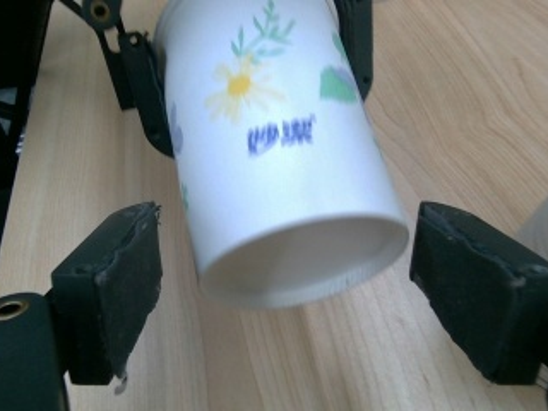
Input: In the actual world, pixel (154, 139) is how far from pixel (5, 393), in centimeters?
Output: ~9.0 cm
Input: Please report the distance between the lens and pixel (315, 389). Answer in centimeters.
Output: Roughly 15.8 cm.
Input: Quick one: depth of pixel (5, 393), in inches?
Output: Pixel (5, 393) sits about 1.8 in away.
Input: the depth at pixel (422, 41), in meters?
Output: Maybe 0.278 m.
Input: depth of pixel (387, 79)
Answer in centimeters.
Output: Pixel (387, 79) sits about 25.9 cm away.
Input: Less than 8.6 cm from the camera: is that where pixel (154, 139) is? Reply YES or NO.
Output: NO
